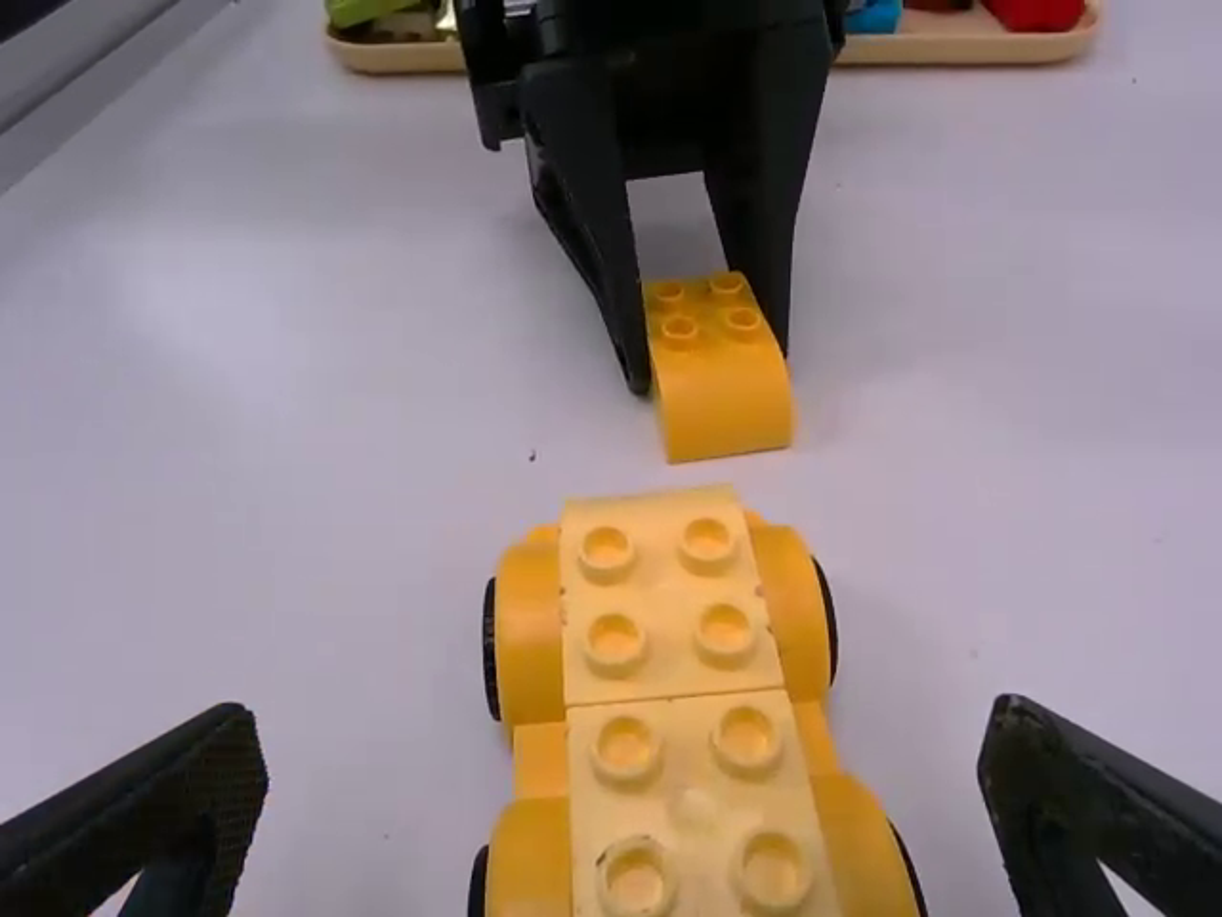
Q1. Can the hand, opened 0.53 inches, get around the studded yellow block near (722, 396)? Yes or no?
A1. No.

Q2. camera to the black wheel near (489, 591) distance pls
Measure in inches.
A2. The camera is 5.2 inches from the black wheel near (489, 591).

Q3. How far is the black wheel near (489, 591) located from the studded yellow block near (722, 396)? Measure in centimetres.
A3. That's roughly 8.0 centimetres.

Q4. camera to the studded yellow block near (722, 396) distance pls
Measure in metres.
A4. I'd estimate 0.183 metres.

